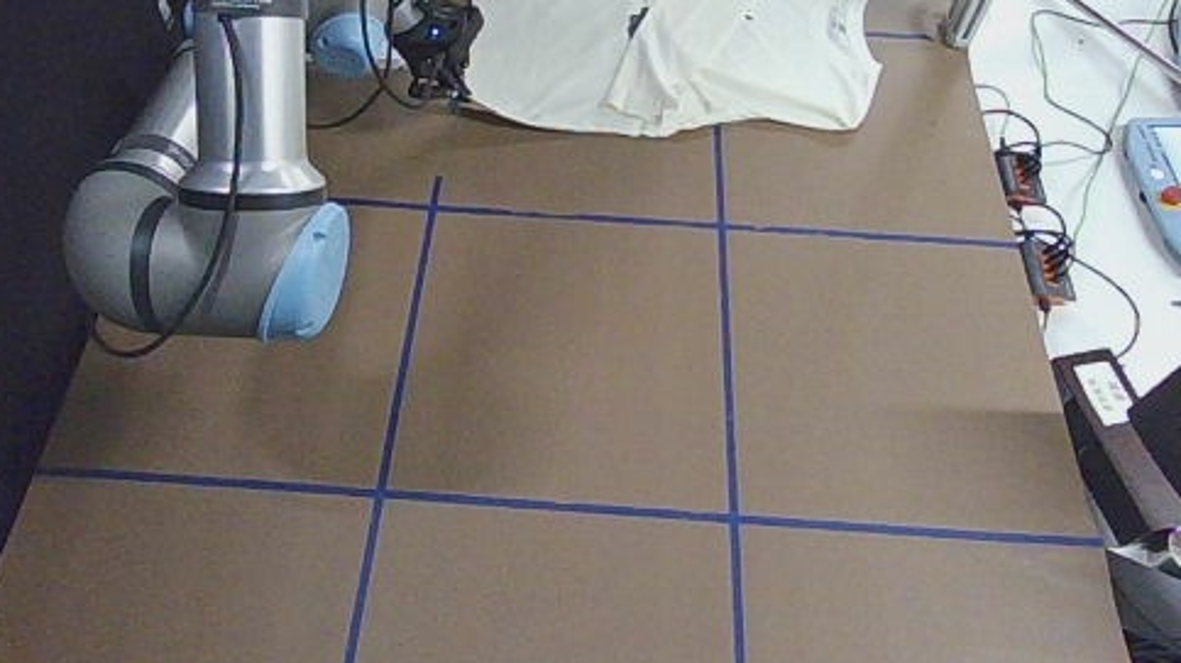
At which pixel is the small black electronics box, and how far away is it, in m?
(1018, 170), 1.377 m
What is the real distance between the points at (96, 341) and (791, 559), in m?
0.870
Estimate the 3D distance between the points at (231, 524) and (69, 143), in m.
0.522
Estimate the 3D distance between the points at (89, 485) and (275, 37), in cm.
62.7
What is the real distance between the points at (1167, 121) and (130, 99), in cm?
160.7
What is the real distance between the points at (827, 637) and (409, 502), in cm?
46.6
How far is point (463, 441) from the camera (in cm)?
105.7
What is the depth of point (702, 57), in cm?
140.8
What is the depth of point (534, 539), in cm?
99.0
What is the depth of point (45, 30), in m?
1.065
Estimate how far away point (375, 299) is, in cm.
116.5
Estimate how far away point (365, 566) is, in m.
0.975
